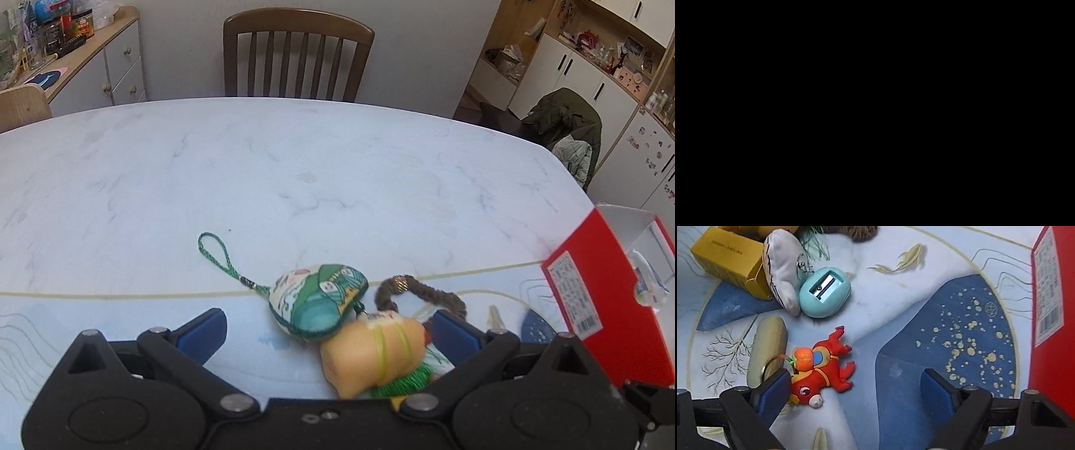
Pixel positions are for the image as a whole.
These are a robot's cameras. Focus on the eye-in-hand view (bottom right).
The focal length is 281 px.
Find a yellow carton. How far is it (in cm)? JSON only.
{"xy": [728, 256], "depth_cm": 19.3}
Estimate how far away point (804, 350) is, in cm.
17.2
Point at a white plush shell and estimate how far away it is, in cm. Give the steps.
Pixel: (782, 271)
Edge pixels: (784, 230), (784, 309)
Span in the image = 309 - 230 = 79 px
Actual span ~ 5.3 cm
Depth = focal length * actual span / span in the image = 281 * 5.3 / 79 = 18.9 cm
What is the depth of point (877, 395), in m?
0.172
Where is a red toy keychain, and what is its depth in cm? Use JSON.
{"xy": [822, 368], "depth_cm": 16.9}
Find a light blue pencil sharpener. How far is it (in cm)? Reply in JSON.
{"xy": [825, 291], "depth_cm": 19.0}
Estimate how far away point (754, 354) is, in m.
0.166
